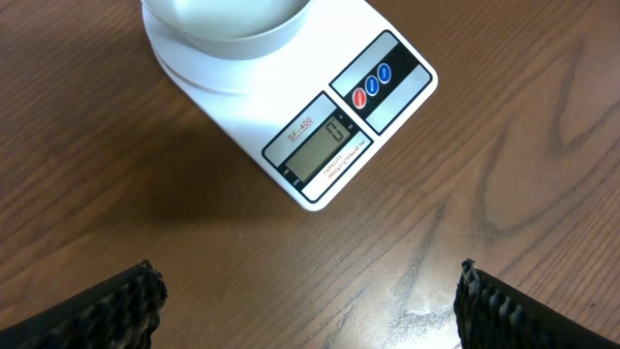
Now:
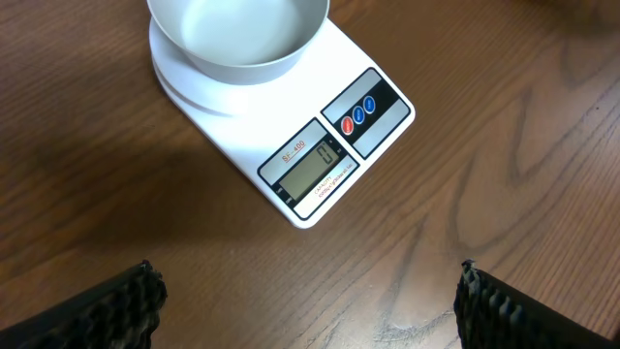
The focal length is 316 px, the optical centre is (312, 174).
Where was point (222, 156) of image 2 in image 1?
[227, 137]
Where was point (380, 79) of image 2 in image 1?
[397, 43]
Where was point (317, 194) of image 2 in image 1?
[326, 175]
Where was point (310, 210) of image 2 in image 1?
[319, 192]
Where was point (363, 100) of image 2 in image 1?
[377, 68]
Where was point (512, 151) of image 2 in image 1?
[555, 118]
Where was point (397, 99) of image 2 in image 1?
[417, 65]
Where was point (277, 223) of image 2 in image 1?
[285, 206]
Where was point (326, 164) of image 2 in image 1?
[337, 142]
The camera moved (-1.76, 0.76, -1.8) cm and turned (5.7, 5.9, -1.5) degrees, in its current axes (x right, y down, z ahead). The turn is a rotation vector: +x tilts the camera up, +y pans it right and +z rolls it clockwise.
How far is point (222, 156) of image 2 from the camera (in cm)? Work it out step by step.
Match in image 1: (227, 137)
Lens distortion: small
With the camera's turn undone = (227, 137) rotated by (-5.7, -5.9, 1.5) degrees = (192, 165)
Shift in x = 192 - 222 = -30 px
Pixels from centre = 192 - 312 = -120 px
Depth = (focal length × move right - pixels from centre × move ahead) / shift = (316 × (-1.76) - (-120) × (-1.8)) / (-30) = (-556.16 - 216) / (-30) = -772.16 / (-30) = 25.7 cm
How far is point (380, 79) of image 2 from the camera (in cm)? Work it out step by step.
Match in image 1: (397, 43)
Lens distortion: small
With the camera's turn undone = (397, 43) rotated by (-5.7, -5.9, 1.5) degrees = (363, 83)
Shift in x = 363 - 380 = -17 px
Pixels from centre = 363 - 312 = 51 px
Depth = (focal length × move right - pixels from centre × move ahead) / shift = (316 × (-1.76) - 51 × (-1.8)) / (-17) = (-556.16 - (-91.8)) / (-17) = -464.36 / (-17) = 27.3 cm
